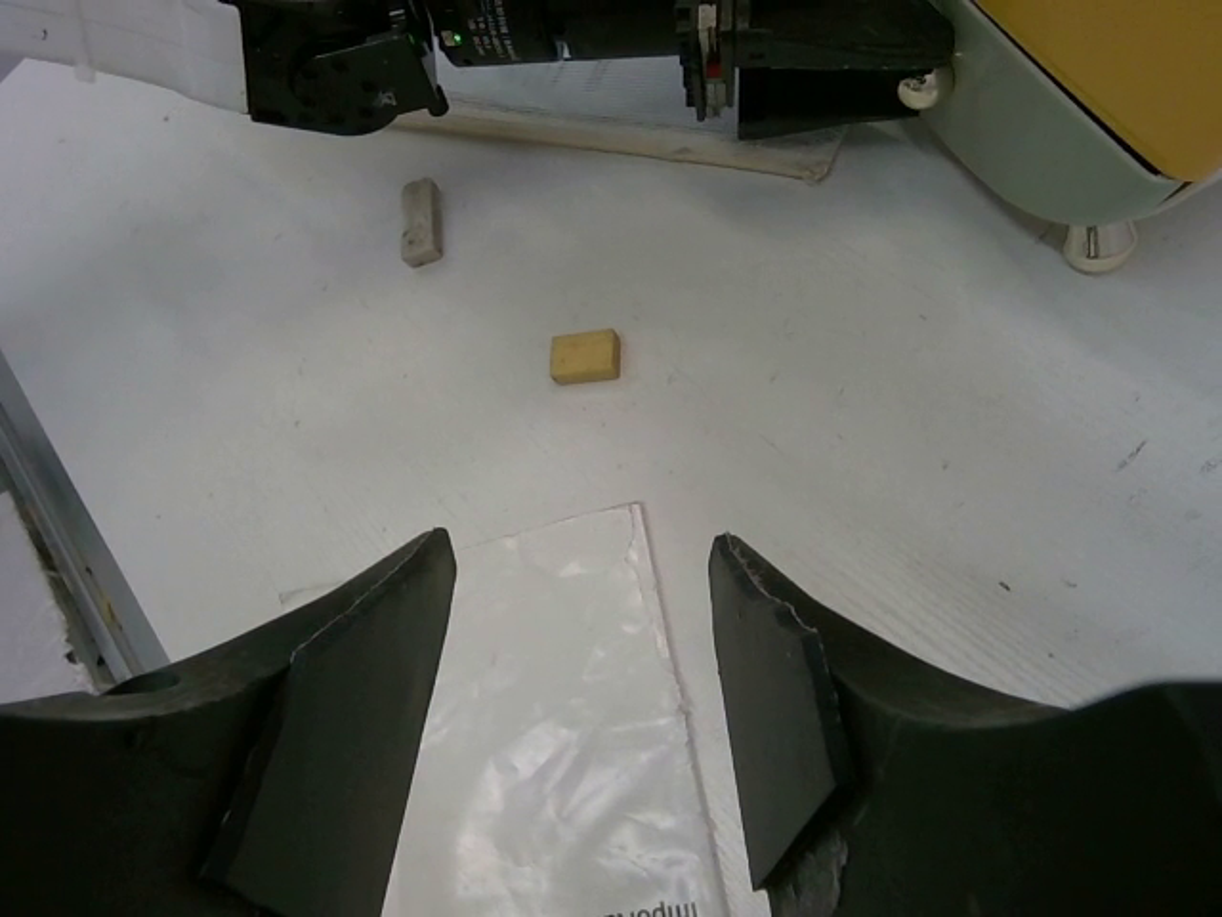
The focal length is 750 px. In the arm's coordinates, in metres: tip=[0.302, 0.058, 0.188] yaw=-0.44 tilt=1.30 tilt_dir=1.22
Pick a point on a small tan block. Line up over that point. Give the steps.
Small tan block: pixel (583, 358)
Spot straight below the gripper: (725, 668)
Offset right in the image ≈ -0.060 m
Offset up in the image ≈ 0.145 m
Image right, in the arm's axes = (cos(yaw), sin(yaw)) = (cos(-0.44), sin(-0.44)) = (0.905, -0.426)
Image up, in the arm's axes = (-sin(yaw), cos(yaw)) = (0.426, 0.905)
Move = offset right × image right + offset up × image up = -0.060 × (0.905, -0.426) + 0.145 × (0.426, 0.905) = (0.007, 0.157) m
New position = tip + move = (0.302, 0.058) + (0.007, 0.157) = (0.309, 0.215) m
Length of the move = √(0.007² + 0.157²) = 0.157 m
Lined up to begin with (within 0.02 m)? 0.157 ≥ 0.02, so no
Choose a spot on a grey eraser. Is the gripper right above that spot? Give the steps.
Grey eraser: pixel (422, 195)
Spot straight below the gripper: (725, 668)
Offset right in the image ≈ -0.161 m
Offset up in the image ≈ 0.272 m
Image right, in the arm's axes = (cos(yaw), sin(yaw)) = (cos(-0.44), sin(-0.44)) = (0.905, -0.426)
Image up, in the arm's axes = (-sin(yaw), cos(yaw)) = (0.426, 0.905)
Move = offset right × image right + offset up × image up = -0.161 × (0.905, -0.426) + 0.272 × (0.426, 0.905) = (-0.030, 0.315) m
New position = tip + move = (0.302, 0.058) + (-0.030, 0.315) = (0.272, 0.373) m
Length of the move = √((-0.030)² + 0.315²) = 0.316 m
Lined up (within 0.02 m)? 0.316 ≥ 0.02, so no
